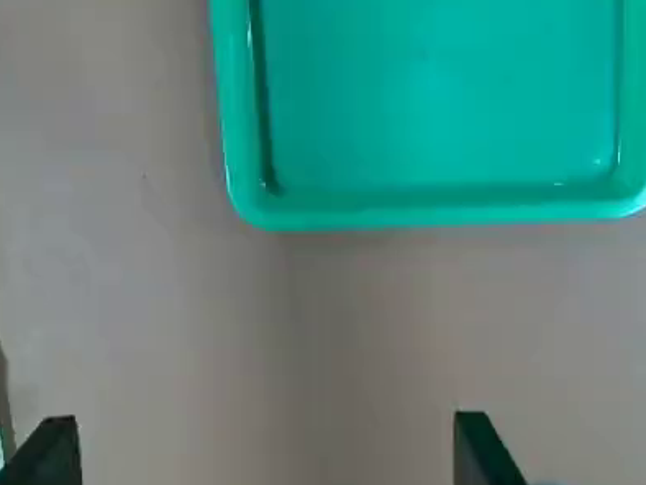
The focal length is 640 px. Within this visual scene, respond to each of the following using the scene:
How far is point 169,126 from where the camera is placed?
0.529m

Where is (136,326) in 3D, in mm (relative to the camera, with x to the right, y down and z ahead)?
(-170, 77, 583)

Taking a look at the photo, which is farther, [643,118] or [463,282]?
[463,282]

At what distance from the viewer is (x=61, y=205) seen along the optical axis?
0.559 metres

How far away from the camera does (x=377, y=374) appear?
570mm

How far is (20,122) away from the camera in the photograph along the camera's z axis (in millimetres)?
541

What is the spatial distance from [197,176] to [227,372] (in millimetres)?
182

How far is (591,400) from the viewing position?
1.821 ft

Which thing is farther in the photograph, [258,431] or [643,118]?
[258,431]

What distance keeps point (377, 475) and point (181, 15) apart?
1.447 feet

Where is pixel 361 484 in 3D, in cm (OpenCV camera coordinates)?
(3.5, 22.1, 60.1)

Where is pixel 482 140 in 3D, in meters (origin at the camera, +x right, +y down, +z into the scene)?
(0.127, -0.082, 0.505)

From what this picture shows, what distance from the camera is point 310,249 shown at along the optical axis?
545mm

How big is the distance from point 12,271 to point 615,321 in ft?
1.747

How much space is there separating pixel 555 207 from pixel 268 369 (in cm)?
28.2

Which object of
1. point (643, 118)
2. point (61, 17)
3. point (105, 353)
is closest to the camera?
point (643, 118)

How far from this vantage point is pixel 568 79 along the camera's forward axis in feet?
1.595

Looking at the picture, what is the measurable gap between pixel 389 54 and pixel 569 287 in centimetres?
24.1

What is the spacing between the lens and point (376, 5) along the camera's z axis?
0.485 meters

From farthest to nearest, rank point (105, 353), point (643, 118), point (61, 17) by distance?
point (105, 353) → point (61, 17) → point (643, 118)

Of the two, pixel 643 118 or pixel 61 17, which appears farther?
pixel 61 17

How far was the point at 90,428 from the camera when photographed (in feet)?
2.028

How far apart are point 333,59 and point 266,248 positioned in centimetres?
16.9
